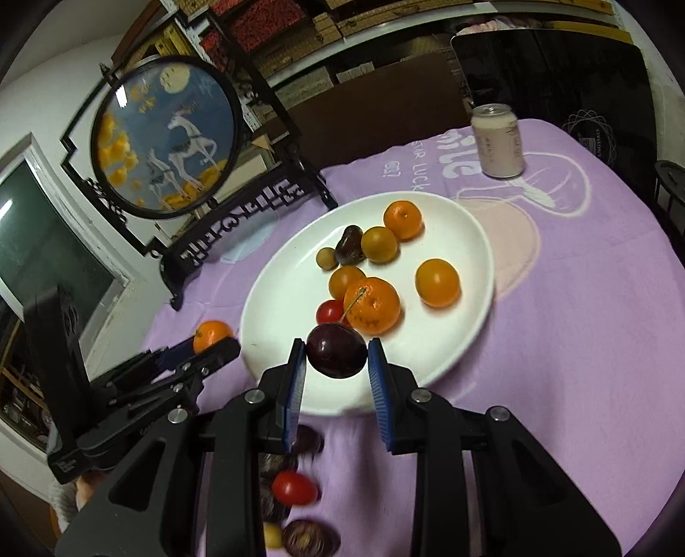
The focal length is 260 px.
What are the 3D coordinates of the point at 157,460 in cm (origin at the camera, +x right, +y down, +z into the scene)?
(-5.1, 5.1, 4.8)

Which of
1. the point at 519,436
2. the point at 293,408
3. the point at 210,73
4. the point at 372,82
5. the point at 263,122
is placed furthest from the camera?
the point at 263,122

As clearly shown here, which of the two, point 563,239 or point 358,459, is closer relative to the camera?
point 358,459

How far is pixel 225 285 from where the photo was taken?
42.7cm

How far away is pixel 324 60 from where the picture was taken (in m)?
0.787

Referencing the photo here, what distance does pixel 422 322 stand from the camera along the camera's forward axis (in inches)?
8.08

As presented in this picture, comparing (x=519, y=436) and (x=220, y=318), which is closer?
(x=519, y=436)

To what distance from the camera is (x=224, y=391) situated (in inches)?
10.21

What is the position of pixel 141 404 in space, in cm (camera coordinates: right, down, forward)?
(-10.8, 6.8, 10.2)

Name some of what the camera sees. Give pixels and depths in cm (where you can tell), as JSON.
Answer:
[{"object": "small yellow fruit", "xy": [272, 534]}, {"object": "pale drink can", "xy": [498, 141], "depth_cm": 24.1}, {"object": "dark cherry", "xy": [336, 349], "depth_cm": 11.5}, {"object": "red cherry tomato", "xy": [295, 487], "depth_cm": 14.0}]

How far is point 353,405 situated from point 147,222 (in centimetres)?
149.1

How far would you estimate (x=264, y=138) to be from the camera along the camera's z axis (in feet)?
3.345

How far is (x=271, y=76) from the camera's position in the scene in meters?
0.828

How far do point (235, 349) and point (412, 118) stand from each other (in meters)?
1.011

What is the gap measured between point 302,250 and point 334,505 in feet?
0.935

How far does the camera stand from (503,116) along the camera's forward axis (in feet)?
0.728

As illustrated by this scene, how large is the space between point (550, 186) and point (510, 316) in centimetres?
18.9

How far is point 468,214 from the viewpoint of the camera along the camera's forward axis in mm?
217
